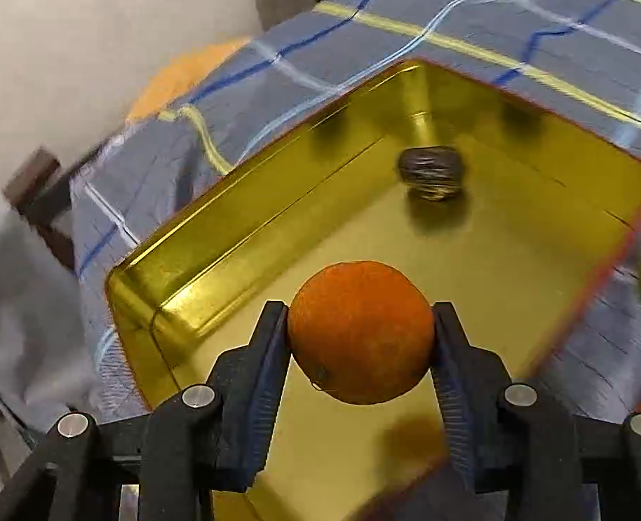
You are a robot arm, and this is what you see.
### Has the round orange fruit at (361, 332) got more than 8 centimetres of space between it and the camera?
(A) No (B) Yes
(B) Yes

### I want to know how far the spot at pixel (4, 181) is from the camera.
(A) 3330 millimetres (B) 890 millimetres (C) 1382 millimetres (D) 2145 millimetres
(C) 1382 millimetres

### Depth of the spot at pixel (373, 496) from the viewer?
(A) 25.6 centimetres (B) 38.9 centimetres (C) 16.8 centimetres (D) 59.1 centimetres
(C) 16.8 centimetres

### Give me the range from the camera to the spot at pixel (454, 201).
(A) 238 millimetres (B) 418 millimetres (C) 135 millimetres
(A) 238 millimetres

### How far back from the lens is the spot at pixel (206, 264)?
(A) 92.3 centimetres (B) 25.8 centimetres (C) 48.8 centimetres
(B) 25.8 centimetres

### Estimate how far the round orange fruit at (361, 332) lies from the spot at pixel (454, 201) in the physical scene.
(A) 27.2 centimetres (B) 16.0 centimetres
(B) 16.0 centimetres

